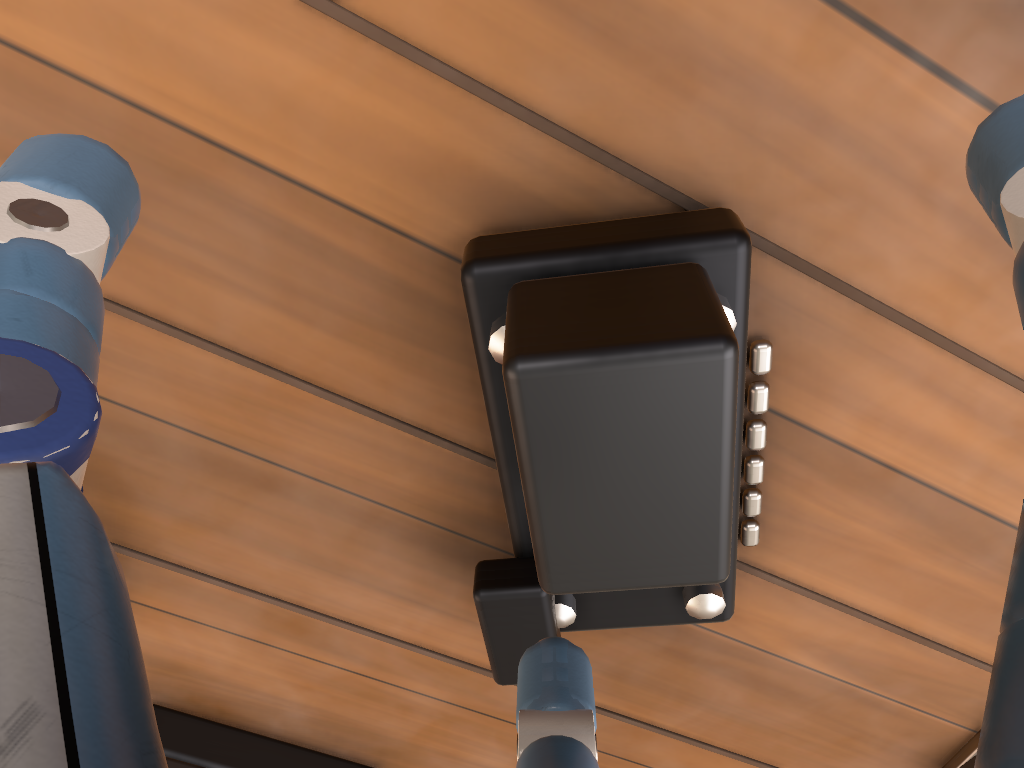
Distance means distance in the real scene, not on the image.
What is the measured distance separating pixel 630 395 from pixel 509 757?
0.325 meters

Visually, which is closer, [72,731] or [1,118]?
[72,731]

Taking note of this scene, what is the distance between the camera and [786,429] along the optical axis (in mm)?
288

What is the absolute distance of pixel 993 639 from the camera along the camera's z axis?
0.355 metres

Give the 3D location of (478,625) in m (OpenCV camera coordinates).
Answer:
(-0.017, 0.119, 0.361)

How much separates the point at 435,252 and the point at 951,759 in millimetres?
409

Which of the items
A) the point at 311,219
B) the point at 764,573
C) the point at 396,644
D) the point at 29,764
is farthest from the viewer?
the point at 396,644

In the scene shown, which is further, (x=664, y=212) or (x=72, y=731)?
(x=664, y=212)

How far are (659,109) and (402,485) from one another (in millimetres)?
179

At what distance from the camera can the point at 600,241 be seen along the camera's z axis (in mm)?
223

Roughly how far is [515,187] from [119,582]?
19.3cm

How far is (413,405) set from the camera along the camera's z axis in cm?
28.6

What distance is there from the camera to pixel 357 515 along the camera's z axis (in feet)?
1.053

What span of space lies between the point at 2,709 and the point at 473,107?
20.4cm

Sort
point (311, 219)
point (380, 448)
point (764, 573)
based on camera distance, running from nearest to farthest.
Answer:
1. point (311, 219)
2. point (380, 448)
3. point (764, 573)

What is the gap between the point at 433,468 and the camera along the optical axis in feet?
0.999

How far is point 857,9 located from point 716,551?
0.522 ft

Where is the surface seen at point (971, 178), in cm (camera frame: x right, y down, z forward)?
(6.8, -3.0, 10.8)

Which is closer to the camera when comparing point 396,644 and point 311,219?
point 311,219

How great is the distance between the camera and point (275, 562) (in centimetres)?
33.9

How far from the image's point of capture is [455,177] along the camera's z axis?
0.235 meters

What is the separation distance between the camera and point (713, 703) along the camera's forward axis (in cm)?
39.1

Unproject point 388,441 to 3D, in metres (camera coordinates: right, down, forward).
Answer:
(-0.050, 0.023, 0.297)
